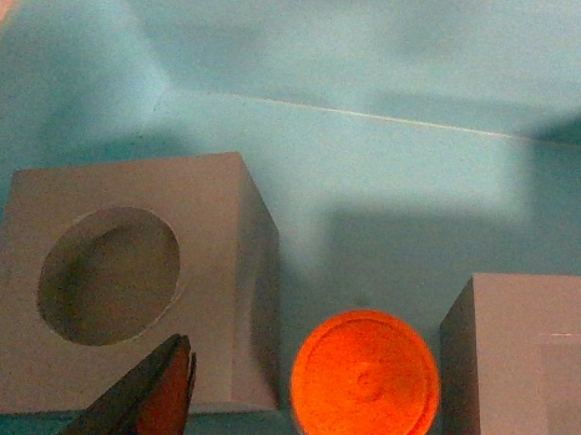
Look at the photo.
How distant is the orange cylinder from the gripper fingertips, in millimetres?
65 mm
